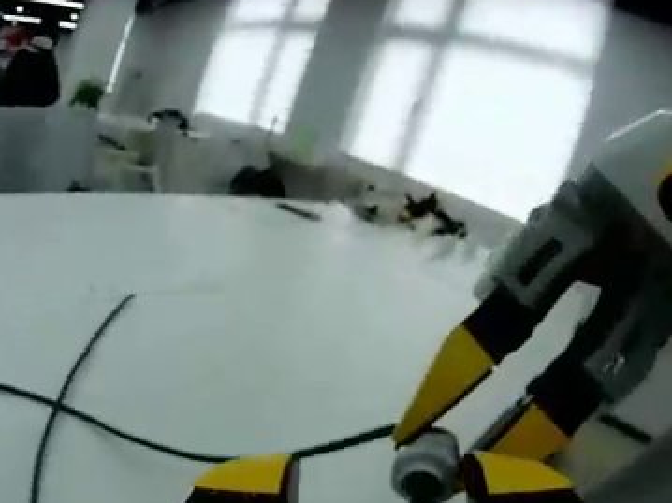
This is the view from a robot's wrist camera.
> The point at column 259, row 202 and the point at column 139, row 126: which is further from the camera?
the point at column 139, row 126
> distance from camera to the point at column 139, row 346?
46 cm
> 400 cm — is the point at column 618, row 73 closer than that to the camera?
yes
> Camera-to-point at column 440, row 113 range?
242 cm
